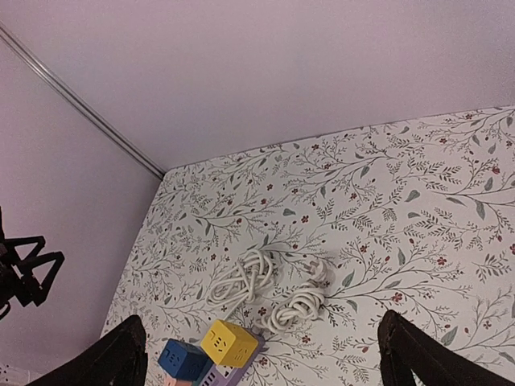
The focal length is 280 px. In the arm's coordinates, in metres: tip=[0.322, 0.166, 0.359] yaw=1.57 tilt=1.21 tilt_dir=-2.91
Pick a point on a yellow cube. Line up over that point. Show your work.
Yellow cube: pixel (228, 343)
Where the gripper would land: (389, 358)
Gap right in the picture ~ -0.220 m
Gap up in the picture ~ 0.048 m
Picture right, in the arm's axes = (cos(yaw), sin(yaw)) = (cos(1.57), sin(1.57)) = (0.001, 1.000)
Picture up, in the arm's axes = (-sin(yaw), cos(yaw)) = (-1.000, 0.001)
Move = gap right * picture right + gap up * picture up = -0.220 * (0.001, 1.000) + 0.048 * (-1.000, 0.001) = (-0.048, -0.220) m
Goal = tip + move = (0.322, 0.166) + (-0.048, -0.220) = (0.274, -0.054) m
Distance to move = sqrt((-0.048)**2 + (-0.220)**2) = 0.225 m
Lined up before the move (within 0.02 m)? 0.225 >= 0.02, so no
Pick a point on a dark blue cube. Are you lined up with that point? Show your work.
Dark blue cube: pixel (181, 359)
Where the gripper would land: (389, 358)
Gap right in the picture ~ -0.324 m
Gap up in the picture ~ 0.023 m
Picture right, in the arm's axes = (cos(yaw), sin(yaw)) = (cos(1.57), sin(1.57)) = (0.001, 1.000)
Picture up, in the arm's axes = (-sin(yaw), cos(yaw)) = (-1.000, 0.001)
Move = gap right * picture right + gap up * picture up = -0.324 * (0.001, 1.000) + 0.023 * (-1.000, 0.001) = (-0.023, -0.324) m
Goal = tip + move = (0.322, 0.166) + (-0.023, -0.324) = (0.299, -0.158) m
Distance to move = sqrt((-0.023)**2 + (-0.324)**2) = 0.325 m
Lined up (within 0.02 m)? 0.325 >= 0.02, so no
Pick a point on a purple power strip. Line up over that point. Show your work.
Purple power strip: pixel (220, 375)
Where the gripper would land: (389, 358)
Gap right in the picture ~ -0.285 m
Gap up in the picture ~ 0.000 m
Picture right, in the arm's axes = (cos(yaw), sin(yaw)) = (cos(1.57), sin(1.57)) = (0.001, 1.000)
Picture up, in the arm's axes = (-sin(yaw), cos(yaw)) = (-1.000, 0.001)
Move = gap right * picture right + gap up * picture up = -0.285 * (0.001, 1.000) + 0.000 * (-1.000, 0.001) = (0.000, -0.285) m
Goal = tip + move = (0.322, 0.166) + (0.000, -0.285) = (0.322, -0.119) m
Distance to move = sqrt(0.000**2 + (-0.285)**2) = 0.285 m
Lined up before the move (within 0.02 m)? 0.285 >= 0.02, so no
